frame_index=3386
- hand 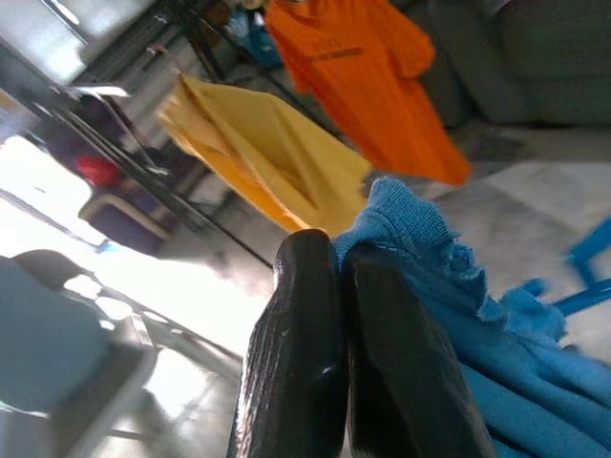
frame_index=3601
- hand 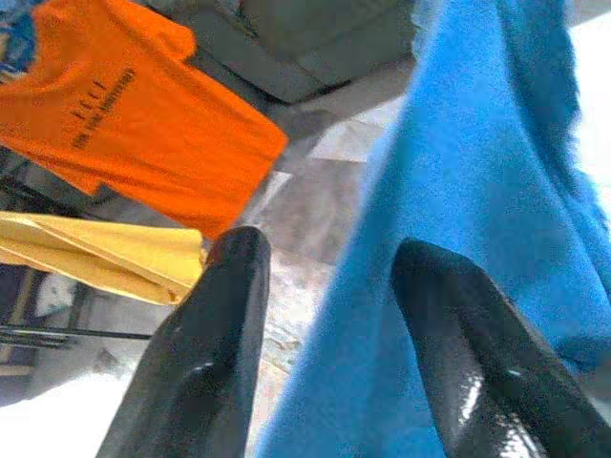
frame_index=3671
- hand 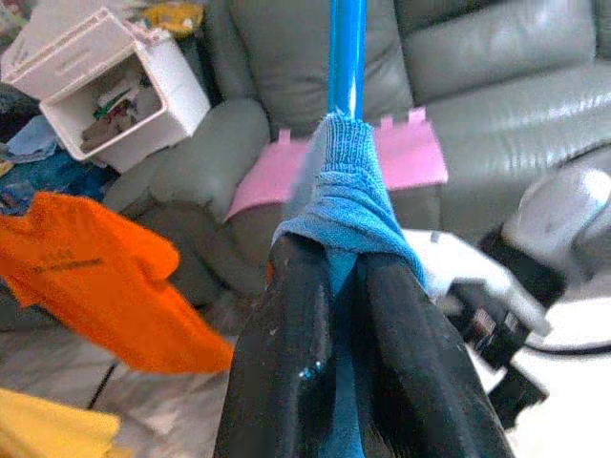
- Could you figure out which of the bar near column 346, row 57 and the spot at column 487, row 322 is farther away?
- It would be the spot at column 487, row 322.
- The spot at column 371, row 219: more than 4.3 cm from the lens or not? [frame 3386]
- yes
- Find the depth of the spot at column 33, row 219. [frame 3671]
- 82.1 cm.
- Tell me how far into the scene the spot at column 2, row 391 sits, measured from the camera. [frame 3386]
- That's 90.6 cm.
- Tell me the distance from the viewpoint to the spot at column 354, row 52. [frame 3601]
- Roughly 95.8 cm.
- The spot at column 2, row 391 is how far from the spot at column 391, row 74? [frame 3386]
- I'd say 118.7 cm.
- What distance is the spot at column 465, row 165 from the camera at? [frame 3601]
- Roughly 11.0 cm.
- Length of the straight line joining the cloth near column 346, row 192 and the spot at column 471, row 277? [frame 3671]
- They're about 14.1 cm apart.
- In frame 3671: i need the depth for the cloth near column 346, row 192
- Estimated at 8.4 cm.
